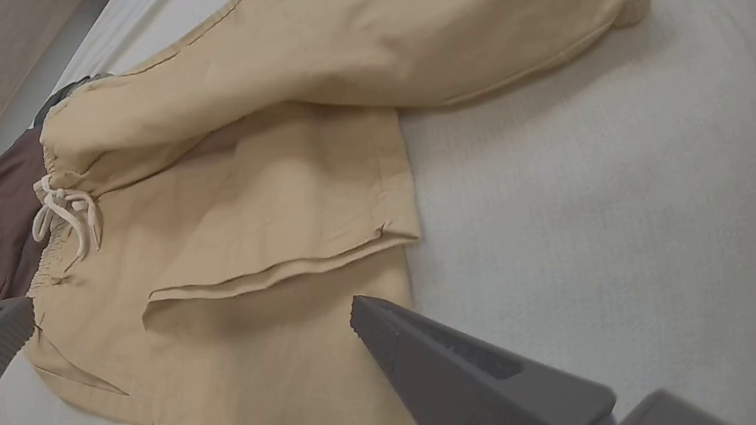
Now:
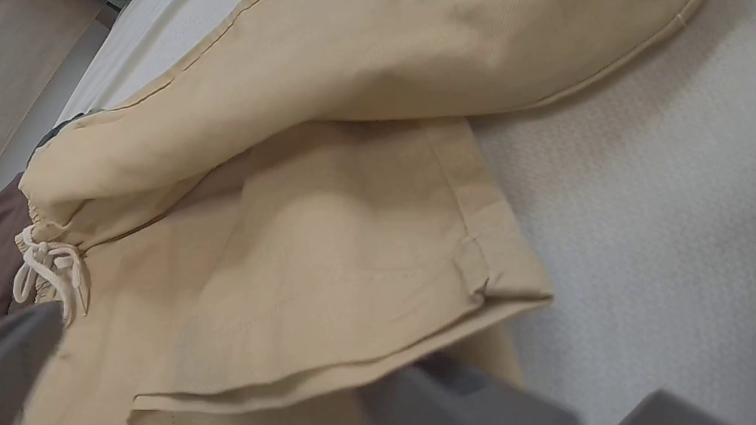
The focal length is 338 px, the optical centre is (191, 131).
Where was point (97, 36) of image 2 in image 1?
[98, 0]
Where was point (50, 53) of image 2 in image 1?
[52, 14]
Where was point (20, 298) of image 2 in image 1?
[38, 238]
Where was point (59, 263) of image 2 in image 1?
[76, 206]
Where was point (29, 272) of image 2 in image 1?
[47, 214]
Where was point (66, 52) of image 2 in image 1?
[68, 14]
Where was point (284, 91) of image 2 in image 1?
[267, 81]
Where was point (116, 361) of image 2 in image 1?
[129, 280]
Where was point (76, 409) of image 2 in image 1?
[94, 321]
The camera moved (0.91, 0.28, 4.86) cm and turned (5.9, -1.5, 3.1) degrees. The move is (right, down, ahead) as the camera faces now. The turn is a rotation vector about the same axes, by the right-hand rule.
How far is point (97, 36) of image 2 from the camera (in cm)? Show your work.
Match in image 1: (98, 0)
Lens distortion: too large to triangulate
Depth by eye ≈ 121.8 cm
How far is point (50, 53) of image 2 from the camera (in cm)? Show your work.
Match in image 1: (52, 14)
Lens distortion: too large to triangulate
Depth by eye ≈ 107.5 cm
